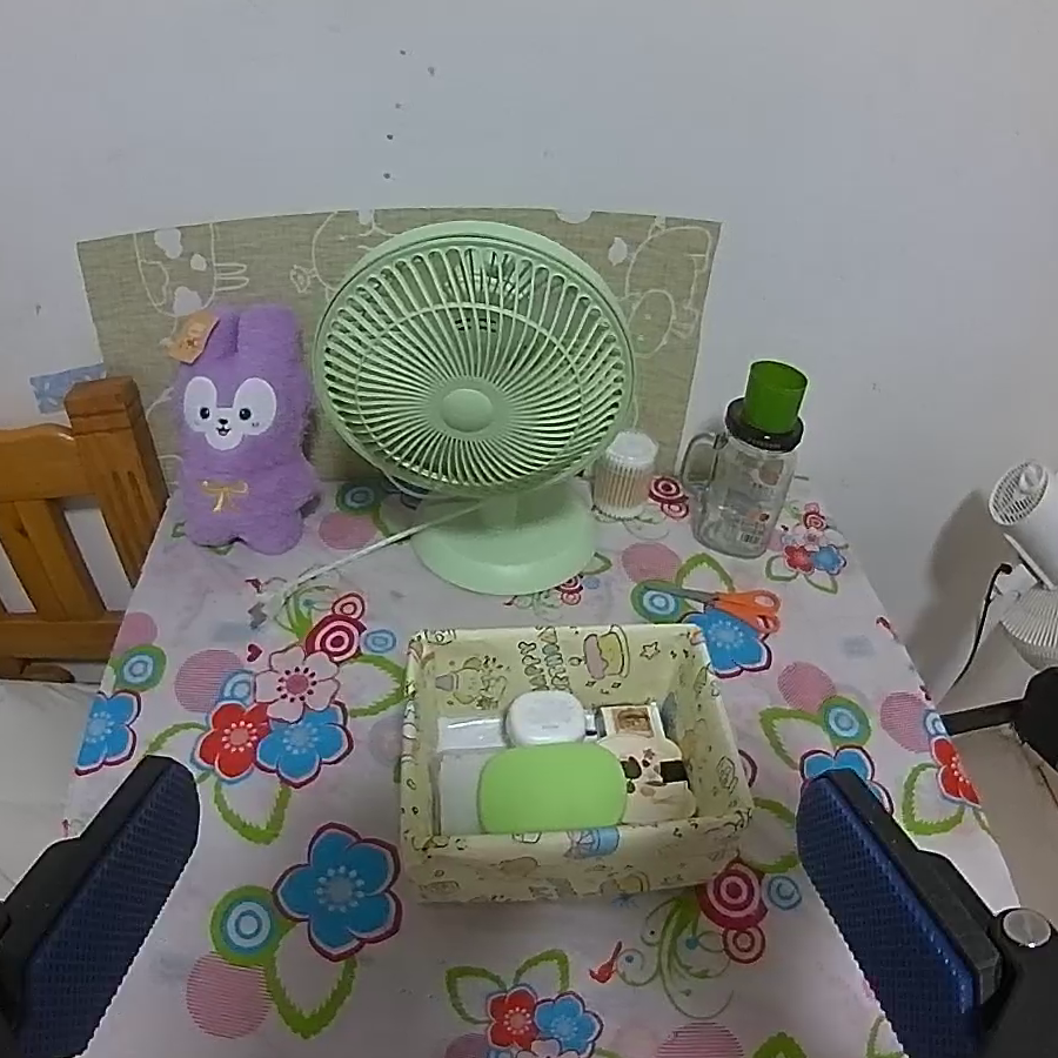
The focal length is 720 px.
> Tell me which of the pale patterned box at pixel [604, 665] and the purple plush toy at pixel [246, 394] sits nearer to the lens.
the pale patterned box
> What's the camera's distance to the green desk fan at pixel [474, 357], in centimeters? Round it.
43 centimeters
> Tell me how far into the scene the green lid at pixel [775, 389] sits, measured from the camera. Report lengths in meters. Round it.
0.57 meters
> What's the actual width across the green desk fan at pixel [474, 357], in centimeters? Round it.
22 centimeters
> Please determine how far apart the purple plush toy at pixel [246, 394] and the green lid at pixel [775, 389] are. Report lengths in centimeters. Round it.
46 centimeters
